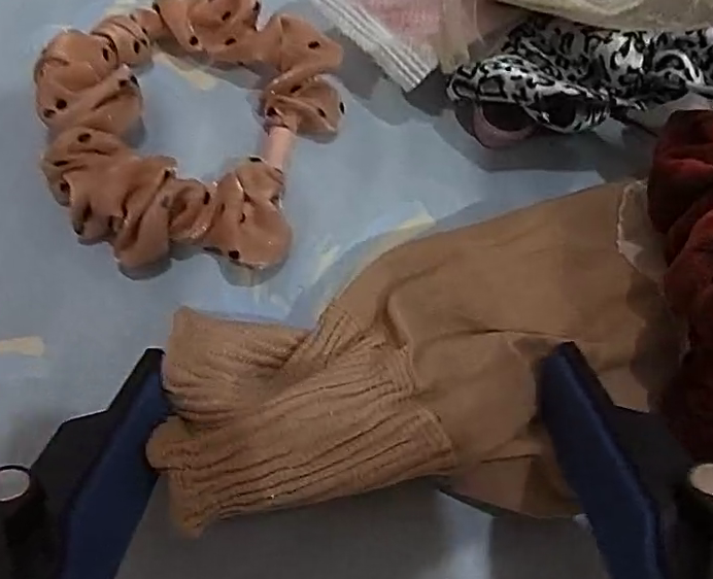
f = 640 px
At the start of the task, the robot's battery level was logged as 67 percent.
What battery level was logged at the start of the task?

67 percent

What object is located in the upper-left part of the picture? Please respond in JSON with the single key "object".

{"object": "scrunchie with dark dots"}

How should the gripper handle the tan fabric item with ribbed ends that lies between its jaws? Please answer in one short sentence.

It should close gently around the bunched fabric and lift slowly so that the material does not slip or snag.

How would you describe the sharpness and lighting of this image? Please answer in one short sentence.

The image is somewhat soft and lacking in fine detail, with fairly dim lighting.

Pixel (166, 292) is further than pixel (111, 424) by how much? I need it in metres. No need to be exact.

0.04 meters.

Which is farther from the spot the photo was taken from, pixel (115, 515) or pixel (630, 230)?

Pixel (630, 230).

